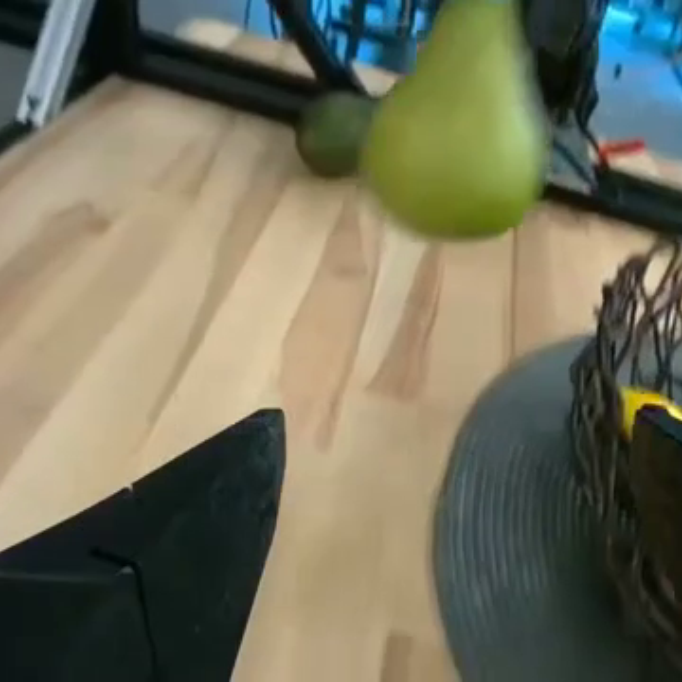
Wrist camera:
Is it wrong to say the pear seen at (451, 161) isn't to the left of the fruit seen at (334, 120)? No.
Is it correct to say that the pear sits nearer to the camera than the fruit seen at (334, 120)? Yes.
Suppose a lens blur is added that grows stronger with distance from the camera. Which of the fruit seen at (334, 120) or the pear would be less blurred? The pear.
If the gripper must move away from the fruit seen at (334, 120), should it shift right or left in this view? Right.
Assuming grippers parked at each side edge of the image and the closer one picks things up, will the right gripper pick up the pear? Yes.
